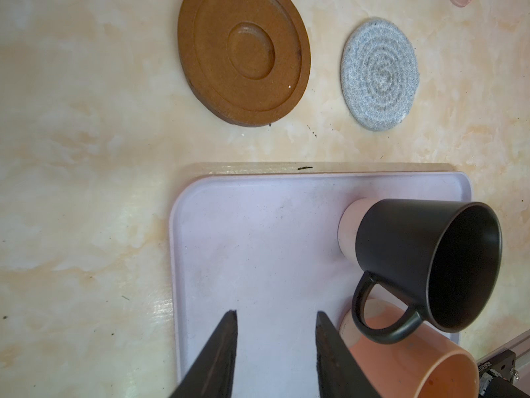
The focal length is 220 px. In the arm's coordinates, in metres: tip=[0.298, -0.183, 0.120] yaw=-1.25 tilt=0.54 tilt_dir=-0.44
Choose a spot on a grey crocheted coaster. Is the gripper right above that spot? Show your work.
Grey crocheted coaster: at (380, 74)
Spot straight below the gripper: (226, 248)
Error right in the picture ≈ 0.164 m
Error up in the picture ≈ 0.157 m
Picture right, in the arm's axes = (cos(yaw), sin(yaw)) = (cos(-1.25), sin(-1.25)) = (0.315, -0.949)
Picture up, in the arm's axes = (-sin(yaw), cos(yaw)) = (0.949, 0.315)
Move = error right · picture right + error up · picture up = 0.164 · (0.315, -0.949) + 0.157 · (0.949, 0.315) = (0.201, -0.106) m
Target = tip + move = (0.298, -0.183) + (0.201, -0.106) = (0.499, -0.289) m
Distance to move = √(0.201² + (-0.106)²) = 0.227 m
Lined up (within 0.02 m)? 0.227 ≥ 0.02, so no
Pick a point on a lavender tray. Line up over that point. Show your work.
Lavender tray: at (254, 241)
Spot straight below the gripper: (226, 248)
Error right in the picture ≈ 0.025 m
Error up in the picture ≈ 0.002 m
Picture right, in the arm's axes = (cos(yaw), sin(yaw)) = (cos(-1.25), sin(-1.25)) = (0.315, -0.949)
Picture up, in the arm's axes = (-sin(yaw), cos(yaw)) = (0.949, 0.315)
Move = error right · picture right + error up · picture up = 0.025 · (0.315, -0.949) + 0.002 · (0.949, 0.315) = (0.010, -0.023) m
Target = tip + move = (0.298, -0.183) + (0.010, -0.023) = (0.308, -0.206) m
Distance to move = √(0.010² + (-0.023)²) = 0.025 m
Lined up to begin with (within 0.02 m)? 0.025 ≥ 0.02, so no
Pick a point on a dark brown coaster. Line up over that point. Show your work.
Dark brown coaster: at (242, 62)
Spot straight below the gripper: (226, 248)
Error right in the picture ≈ 0.015 m
Error up in the picture ≈ 0.144 m
Picture right, in the arm's axes = (cos(yaw), sin(yaw)) = (cos(-1.25), sin(-1.25)) = (0.315, -0.949)
Picture up, in the arm's axes = (-sin(yaw), cos(yaw)) = (0.949, 0.315)
Move = error right · picture right + error up · picture up = 0.015 · (0.315, -0.949) + 0.144 · (0.949, 0.315) = (0.141, 0.031) m
Target = tip + move = (0.298, -0.183) + (0.141, 0.031) = (0.439, -0.152) m
Distance to move = √(0.141² + 0.031²) = 0.144 m
Lined up to begin with (within 0.02 m)? 0.144 ≥ 0.02, so no
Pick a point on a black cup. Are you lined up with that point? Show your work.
Black cup: at (427, 254)
Spot straight below the gripper: (226, 248)
Error right in the picture ≈ 0.111 m
Error up in the picture ≈ 0.010 m, ignoring height (the point only appears below the landing spot because of the viewpoint)
Picture right, in the arm's axes = (cos(yaw), sin(yaw)) = (cos(-1.25), sin(-1.25)) = (0.315, -0.949)
Picture up, in the arm's axes = (-sin(yaw), cos(yaw)) = (0.949, 0.315)
Move = error right · picture right + error up · picture up = 0.111 · (0.315, -0.949) + 0.010 · (0.949, 0.315) = (0.044, -0.102) m
Target = tip + move = (0.298, -0.183) + (0.044, -0.102) = (0.342, -0.285) m
Distance to move = √(0.044² + (-0.102)²) = 0.111 m
Lined up (within 0.02 m)? 0.111 ≥ 0.02, so no
